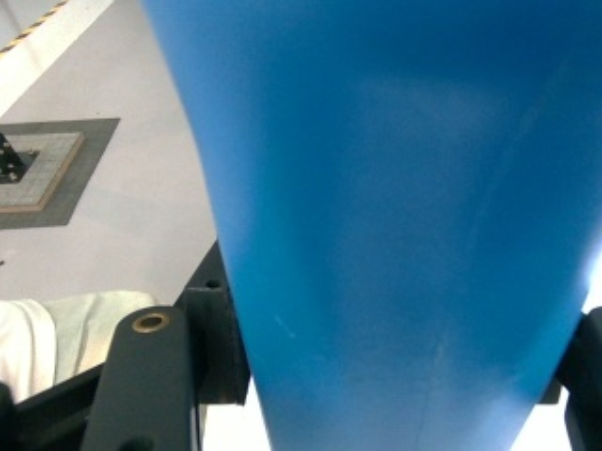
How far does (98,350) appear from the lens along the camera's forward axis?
0.31 meters

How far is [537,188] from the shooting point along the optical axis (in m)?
0.04

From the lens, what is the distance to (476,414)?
0.223ft

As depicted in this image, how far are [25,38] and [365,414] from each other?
1.24m

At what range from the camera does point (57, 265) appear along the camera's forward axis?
0.64 metres

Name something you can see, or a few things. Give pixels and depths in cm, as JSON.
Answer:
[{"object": "blue bottle", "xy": [414, 205], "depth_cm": 4.3}]

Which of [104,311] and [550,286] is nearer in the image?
[550,286]

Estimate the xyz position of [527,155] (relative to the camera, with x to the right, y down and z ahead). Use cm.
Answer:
(2.2, -0.7, 3.9)

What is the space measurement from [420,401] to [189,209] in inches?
26.21

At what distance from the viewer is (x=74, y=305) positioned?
12.96 inches

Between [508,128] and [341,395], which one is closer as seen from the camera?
[508,128]

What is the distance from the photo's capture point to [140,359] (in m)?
0.06

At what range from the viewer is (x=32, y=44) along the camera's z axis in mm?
995

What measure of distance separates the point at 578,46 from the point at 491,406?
0.06 metres

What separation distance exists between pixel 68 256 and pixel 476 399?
0.70m

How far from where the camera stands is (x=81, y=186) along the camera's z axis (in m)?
0.76

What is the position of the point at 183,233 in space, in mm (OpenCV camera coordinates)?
(-185, 13, 658)

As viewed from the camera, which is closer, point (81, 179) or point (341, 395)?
point (341, 395)
